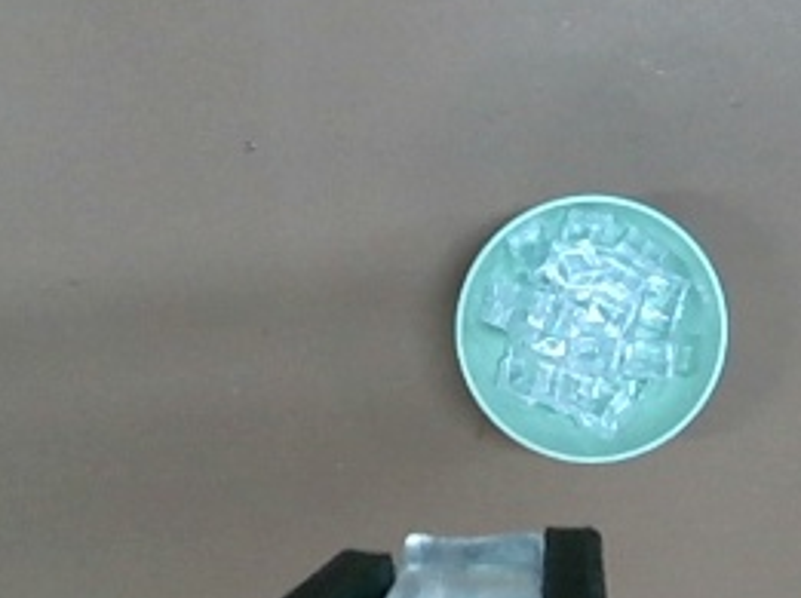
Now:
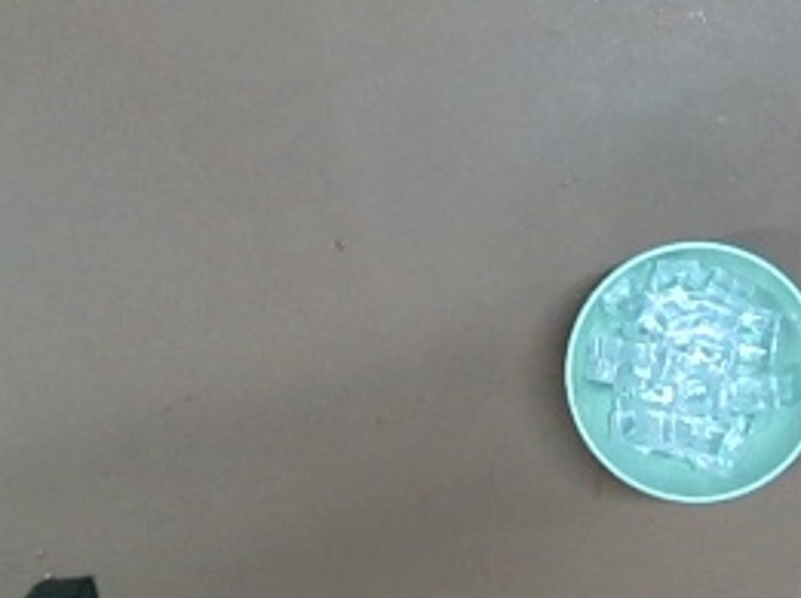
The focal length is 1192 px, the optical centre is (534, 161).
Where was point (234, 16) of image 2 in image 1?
out of view
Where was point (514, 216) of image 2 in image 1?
[432, 142]
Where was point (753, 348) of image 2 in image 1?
[655, 312]
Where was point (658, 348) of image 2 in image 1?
[555, 299]
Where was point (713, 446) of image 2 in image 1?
[599, 406]
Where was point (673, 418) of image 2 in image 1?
[562, 373]
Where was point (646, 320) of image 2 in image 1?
[548, 269]
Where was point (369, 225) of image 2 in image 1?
[282, 131]
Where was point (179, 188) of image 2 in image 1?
[89, 65]
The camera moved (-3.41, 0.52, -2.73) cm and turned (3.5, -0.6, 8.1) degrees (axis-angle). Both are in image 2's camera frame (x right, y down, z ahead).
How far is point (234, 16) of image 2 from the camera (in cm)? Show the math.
Same point in image 1: out of view, so can't triangulate
Depth by eye ≈ 66.1 cm
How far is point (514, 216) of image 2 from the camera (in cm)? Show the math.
Same point in image 1: (432, 142)
Lens distortion: small
Without the rotation = (432, 142) rotated by (-3.5, 0.6, -8.1) degrees = (448, 228)
Shift in x = 448 - 514 = -66 px
Pixels from centre = 448 - 534 = -86 px
Depth = (focal length * move right - pixels from centre * move ahead) / shift = (1192 * (-3.41) - (-86) * (-2.73)) / (-66) = (-4064.72 - 234.78) / (-66) = -4299.5 / (-66) = 65.1 cm
